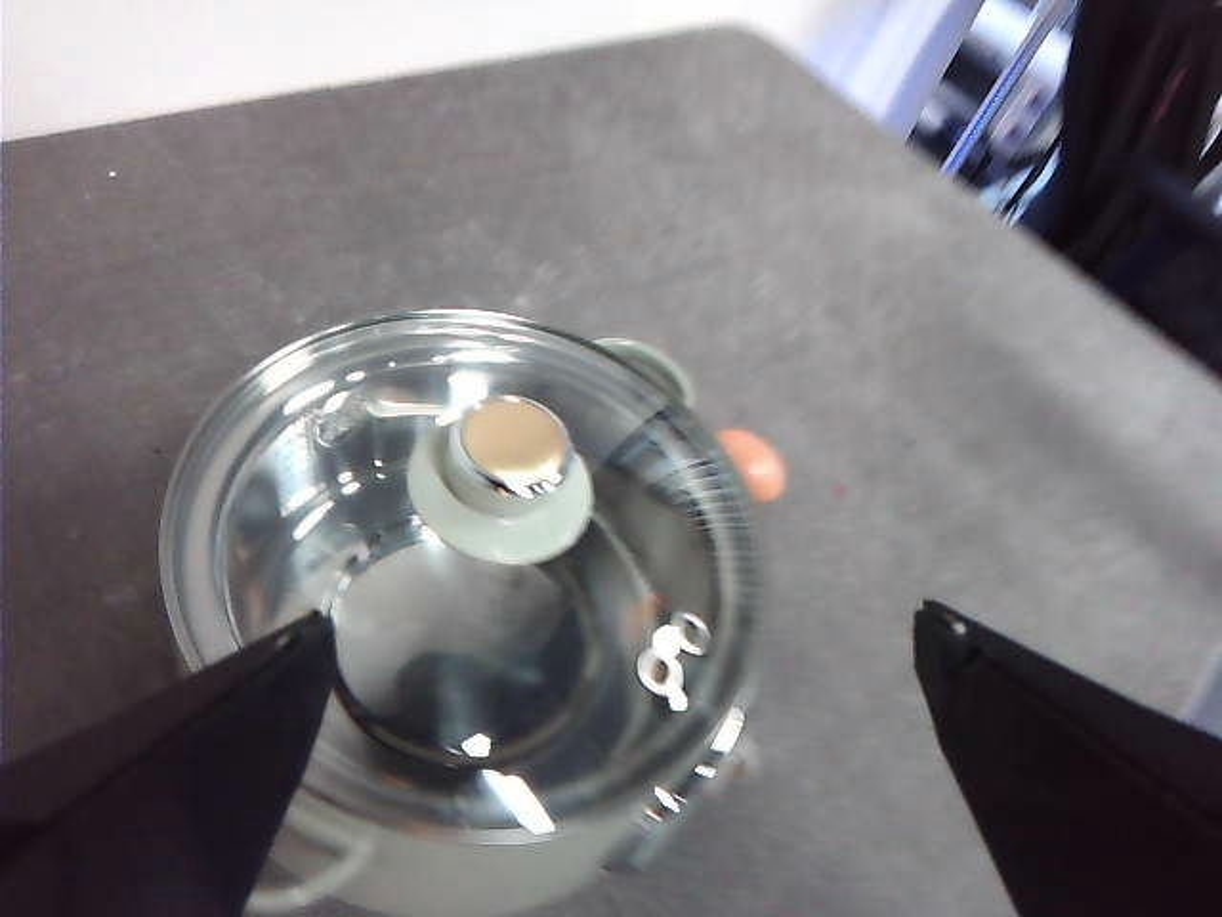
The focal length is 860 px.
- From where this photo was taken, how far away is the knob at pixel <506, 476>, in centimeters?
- The camera is 30.3 centimeters from the knob at pixel <506, 476>.
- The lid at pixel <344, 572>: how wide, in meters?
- About 0.232 meters across.
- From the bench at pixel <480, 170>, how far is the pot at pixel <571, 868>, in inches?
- About 22.4 inches, straight-line.
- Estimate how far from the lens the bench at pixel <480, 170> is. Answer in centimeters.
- 71.4 centimeters from the camera.
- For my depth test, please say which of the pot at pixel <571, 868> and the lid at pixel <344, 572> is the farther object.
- The lid.
